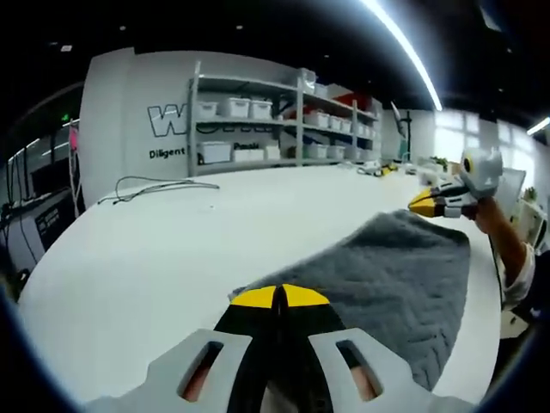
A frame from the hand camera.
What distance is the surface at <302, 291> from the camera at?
0.09 m

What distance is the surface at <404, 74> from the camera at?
2.38 m

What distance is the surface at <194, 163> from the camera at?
1.95 m

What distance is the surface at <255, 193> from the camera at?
0.58 m

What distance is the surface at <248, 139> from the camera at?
2.76 m

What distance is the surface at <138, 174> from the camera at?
1.94 m

